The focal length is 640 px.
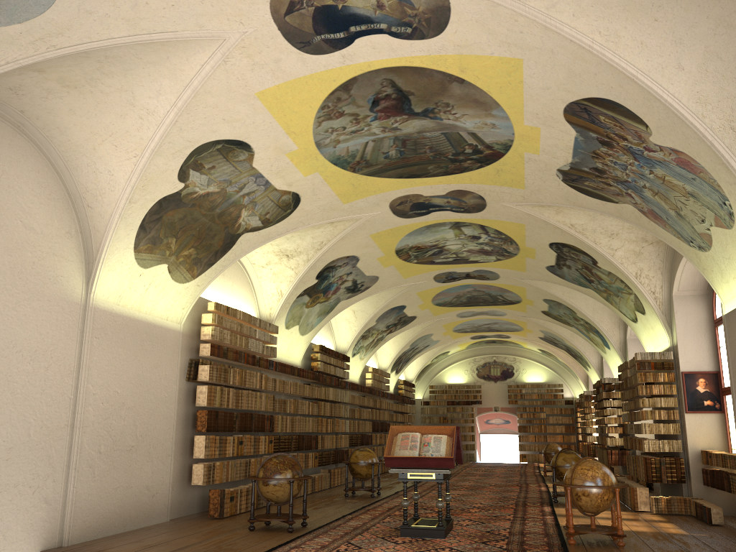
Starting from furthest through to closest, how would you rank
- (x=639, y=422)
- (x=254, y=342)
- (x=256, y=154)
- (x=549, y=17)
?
1. (x=639, y=422)
2. (x=254, y=342)
3. (x=256, y=154)
4. (x=549, y=17)

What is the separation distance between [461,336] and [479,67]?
93.0 feet

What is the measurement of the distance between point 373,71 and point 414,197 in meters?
5.67

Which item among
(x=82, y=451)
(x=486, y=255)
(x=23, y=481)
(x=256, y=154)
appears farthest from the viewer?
(x=486, y=255)

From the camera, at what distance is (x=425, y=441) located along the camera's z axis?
1164 cm

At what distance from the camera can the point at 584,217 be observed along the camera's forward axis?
15373 millimetres

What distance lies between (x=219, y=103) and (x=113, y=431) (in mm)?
6262

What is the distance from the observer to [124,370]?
12.2 m

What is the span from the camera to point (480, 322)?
33530mm

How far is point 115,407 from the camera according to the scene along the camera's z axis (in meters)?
11.9

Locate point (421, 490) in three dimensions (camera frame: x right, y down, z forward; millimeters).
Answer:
(1715, 6465, 20416)

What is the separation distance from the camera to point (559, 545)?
35.0ft

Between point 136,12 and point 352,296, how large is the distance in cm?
1474

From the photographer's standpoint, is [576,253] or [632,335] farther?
[632,335]

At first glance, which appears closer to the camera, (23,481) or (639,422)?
(23,481)

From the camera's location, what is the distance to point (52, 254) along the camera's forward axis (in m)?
10.6

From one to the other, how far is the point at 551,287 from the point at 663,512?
32.2ft

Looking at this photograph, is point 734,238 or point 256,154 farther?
point 256,154

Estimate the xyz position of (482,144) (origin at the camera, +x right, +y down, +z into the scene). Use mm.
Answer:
(2249, -2838, 12502)

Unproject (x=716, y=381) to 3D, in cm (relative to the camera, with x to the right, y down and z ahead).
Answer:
(842, 223, 1538)

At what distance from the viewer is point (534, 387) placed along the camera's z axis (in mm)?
40192

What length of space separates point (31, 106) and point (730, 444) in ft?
52.0

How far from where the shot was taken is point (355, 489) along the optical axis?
18399mm
